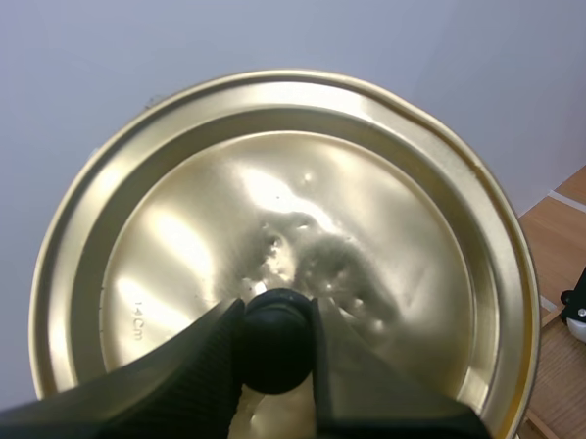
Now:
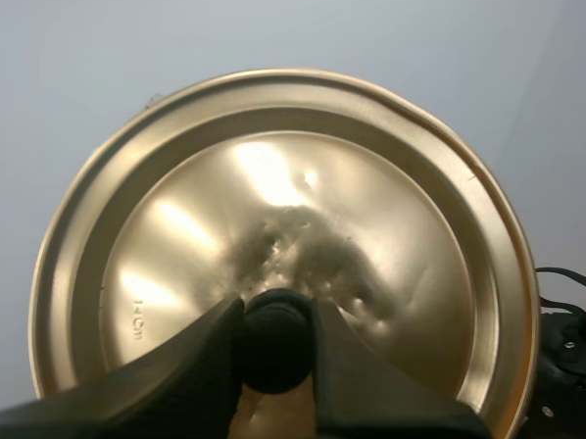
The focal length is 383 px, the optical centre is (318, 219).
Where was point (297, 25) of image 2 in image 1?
out of view
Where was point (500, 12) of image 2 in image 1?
out of view
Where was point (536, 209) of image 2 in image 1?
[484, 86]
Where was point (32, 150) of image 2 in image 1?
out of view
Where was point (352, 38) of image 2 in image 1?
out of view
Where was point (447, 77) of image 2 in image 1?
out of view
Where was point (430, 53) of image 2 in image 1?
out of view
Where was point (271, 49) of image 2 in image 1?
out of view
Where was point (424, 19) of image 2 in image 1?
out of view
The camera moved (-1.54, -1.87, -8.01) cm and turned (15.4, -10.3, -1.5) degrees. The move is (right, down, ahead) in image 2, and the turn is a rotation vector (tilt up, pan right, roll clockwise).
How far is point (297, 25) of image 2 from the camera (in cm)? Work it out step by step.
Match in image 1: out of view, so can't triangulate
Depth by eye ~ 40.1 cm
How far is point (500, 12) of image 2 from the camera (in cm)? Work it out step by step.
Match in image 1: out of view, so can't triangulate
Depth by eye ~ 44.7 cm
